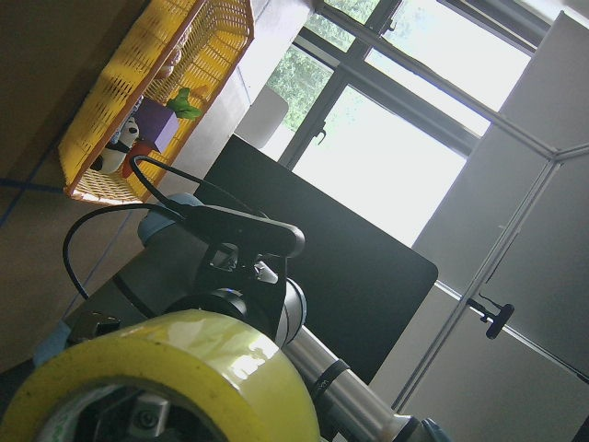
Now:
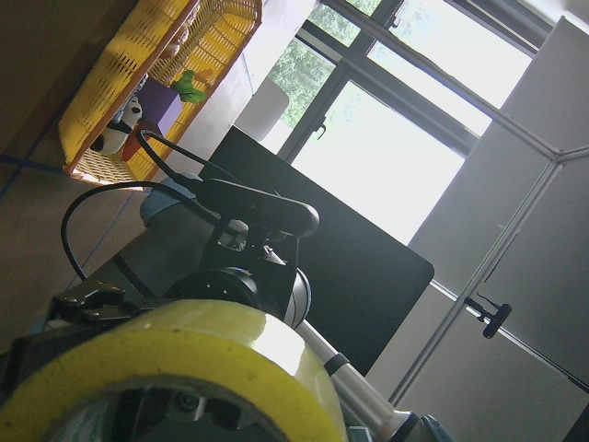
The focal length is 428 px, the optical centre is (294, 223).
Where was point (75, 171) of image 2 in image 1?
[75, 192]
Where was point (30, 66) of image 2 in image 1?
[29, 95]
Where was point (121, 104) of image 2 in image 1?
[117, 126]
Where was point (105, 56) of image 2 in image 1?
[101, 81]
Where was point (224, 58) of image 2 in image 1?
[218, 74]
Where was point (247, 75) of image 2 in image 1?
[243, 87]
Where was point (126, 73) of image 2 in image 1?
[122, 96]
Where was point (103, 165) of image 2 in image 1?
[103, 183]
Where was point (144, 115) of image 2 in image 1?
[140, 134]
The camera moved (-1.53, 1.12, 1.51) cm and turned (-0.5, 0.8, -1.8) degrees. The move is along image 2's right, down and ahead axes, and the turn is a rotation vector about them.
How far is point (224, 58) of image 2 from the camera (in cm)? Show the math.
In image 1: (218, 74)
Lens distortion: small
Corrected for the turn = (218, 74) rotated by (0.5, -0.8, 1.8) degrees = (216, 67)
Disparity in y = 67 - 58 = 9 px, too small to triangulate
Depth ≈ 79.2 cm
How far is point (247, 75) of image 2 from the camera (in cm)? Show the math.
In image 1: (243, 87)
Lens distortion: small
Corrected for the turn = (243, 87) rotated by (0.5, -0.8, 1.8) degrees = (241, 81)
Disparity in x = 241 - 247 = -6 px, too small to triangulate
Depth ≈ 115.1 cm
